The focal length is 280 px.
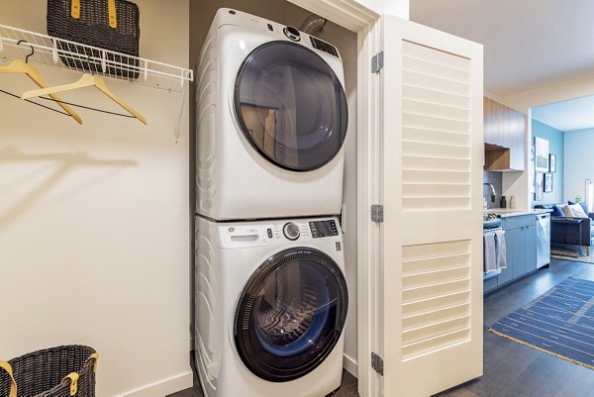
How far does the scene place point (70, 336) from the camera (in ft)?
4.42

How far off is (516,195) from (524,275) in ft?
4.45

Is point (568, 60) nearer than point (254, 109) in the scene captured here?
No

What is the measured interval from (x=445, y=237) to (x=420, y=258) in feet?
0.71

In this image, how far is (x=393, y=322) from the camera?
1488 millimetres

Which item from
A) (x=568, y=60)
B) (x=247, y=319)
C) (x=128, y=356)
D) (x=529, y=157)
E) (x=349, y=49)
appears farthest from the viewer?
(x=529, y=157)

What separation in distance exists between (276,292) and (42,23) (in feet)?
5.40

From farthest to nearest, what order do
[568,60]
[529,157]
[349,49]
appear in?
1. [529,157]
2. [568,60]
3. [349,49]

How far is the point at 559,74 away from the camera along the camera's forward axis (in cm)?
384

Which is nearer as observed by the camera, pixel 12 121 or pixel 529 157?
pixel 12 121

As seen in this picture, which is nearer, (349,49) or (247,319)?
(247,319)

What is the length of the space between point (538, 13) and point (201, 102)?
10.0ft

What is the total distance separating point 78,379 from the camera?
105 cm

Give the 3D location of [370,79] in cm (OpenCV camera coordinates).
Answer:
(41, -66, 155)

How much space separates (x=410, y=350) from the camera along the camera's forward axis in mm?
1543

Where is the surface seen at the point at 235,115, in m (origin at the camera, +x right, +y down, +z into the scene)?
(-0.27, -0.36, 1.21)

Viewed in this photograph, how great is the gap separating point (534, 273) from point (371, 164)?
410 cm

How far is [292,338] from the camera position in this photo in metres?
1.39

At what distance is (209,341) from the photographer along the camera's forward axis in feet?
4.48

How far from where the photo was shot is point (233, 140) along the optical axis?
3.98ft

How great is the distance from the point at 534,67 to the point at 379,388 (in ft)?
14.3

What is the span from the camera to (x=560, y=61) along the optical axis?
11.4 ft

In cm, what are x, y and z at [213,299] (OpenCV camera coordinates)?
(-39, 46, 129)
